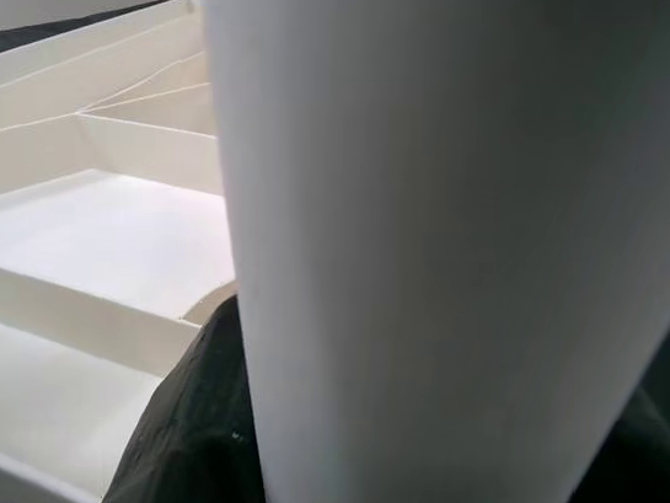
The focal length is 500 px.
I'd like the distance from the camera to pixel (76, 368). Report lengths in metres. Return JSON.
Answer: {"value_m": 0.181}
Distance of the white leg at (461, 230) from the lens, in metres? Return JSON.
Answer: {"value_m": 0.047}
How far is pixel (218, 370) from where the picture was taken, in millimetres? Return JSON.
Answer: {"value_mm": 63}
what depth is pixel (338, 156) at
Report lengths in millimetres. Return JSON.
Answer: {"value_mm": 45}
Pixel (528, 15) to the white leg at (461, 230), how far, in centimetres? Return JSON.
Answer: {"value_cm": 1.9}
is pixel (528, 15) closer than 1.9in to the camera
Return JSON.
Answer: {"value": true}
